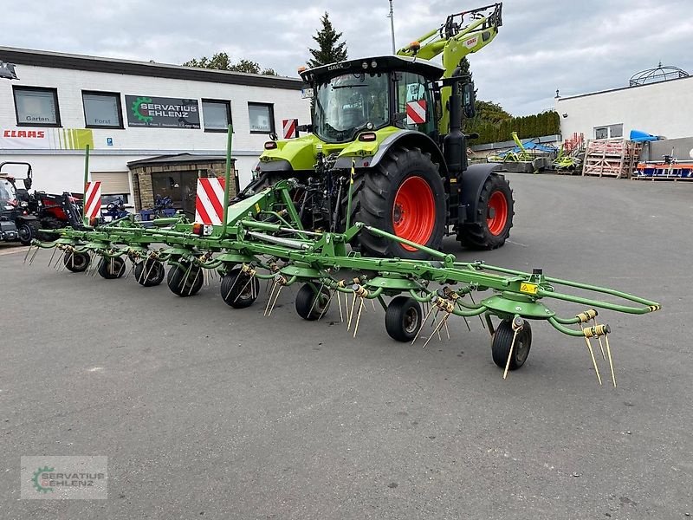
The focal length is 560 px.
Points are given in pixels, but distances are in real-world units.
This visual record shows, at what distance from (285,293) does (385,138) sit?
2.18 m

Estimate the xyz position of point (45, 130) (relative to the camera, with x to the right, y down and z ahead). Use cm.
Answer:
(-879, -378, 1630)

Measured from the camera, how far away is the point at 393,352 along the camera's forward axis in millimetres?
4352

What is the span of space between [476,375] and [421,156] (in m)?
3.65

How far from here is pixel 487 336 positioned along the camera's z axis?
4.64 meters

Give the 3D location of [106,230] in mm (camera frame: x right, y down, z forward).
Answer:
(-3282, -396, 7617)

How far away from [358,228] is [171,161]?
1374 cm

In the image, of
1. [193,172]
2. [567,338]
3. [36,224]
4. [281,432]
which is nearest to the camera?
[281,432]

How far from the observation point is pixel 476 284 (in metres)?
4.05

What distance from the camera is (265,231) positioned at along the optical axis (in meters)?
6.33

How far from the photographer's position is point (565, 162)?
25.3 metres

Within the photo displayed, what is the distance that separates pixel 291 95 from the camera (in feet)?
72.1

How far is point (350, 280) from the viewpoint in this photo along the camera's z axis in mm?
5027

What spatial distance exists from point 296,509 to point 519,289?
212 centimetres

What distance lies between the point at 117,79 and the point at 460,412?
1769 cm

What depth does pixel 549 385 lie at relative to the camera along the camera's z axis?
142 inches

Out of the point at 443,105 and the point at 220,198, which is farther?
the point at 443,105

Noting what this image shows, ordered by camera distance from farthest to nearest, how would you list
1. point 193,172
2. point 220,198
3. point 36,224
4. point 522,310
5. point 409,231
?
1. point 193,172
2. point 36,224
3. point 409,231
4. point 220,198
5. point 522,310

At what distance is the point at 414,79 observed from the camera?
7.43 m

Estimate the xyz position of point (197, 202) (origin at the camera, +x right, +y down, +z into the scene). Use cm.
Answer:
(-160, -62, 601)

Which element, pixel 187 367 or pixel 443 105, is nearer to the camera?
pixel 187 367

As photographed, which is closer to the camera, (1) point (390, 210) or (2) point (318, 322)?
(2) point (318, 322)

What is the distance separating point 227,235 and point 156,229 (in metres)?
1.52
